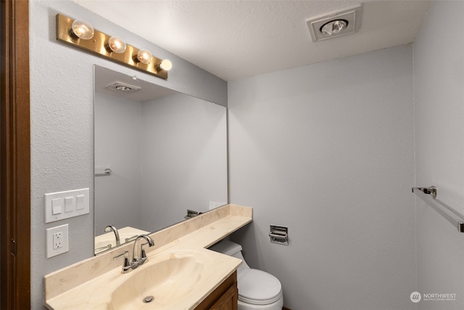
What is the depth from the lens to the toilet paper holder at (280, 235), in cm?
202.1
